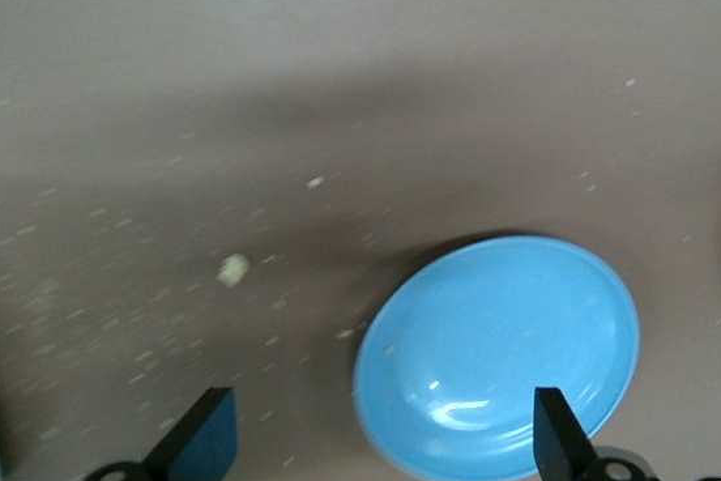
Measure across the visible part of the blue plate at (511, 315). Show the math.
Real size ~ 20.0 cm
Opposite edges: (371, 440), (618, 278)
Apparent size = sqrt((618 - 371)**2 + (440 - 278)**2) = 295 px
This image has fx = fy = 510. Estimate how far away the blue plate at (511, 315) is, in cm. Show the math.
Distance from the camera = focal length * real size / apparent size = 510 * 20.0 / 295 = 34.6 cm
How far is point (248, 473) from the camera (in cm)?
36.7
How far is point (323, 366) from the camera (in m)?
0.349
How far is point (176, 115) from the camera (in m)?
0.282
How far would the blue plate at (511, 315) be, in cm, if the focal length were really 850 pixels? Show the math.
Distance from the camera = focal length * real size / apparent size = 850 * 20.0 / 295 = 57.6 cm
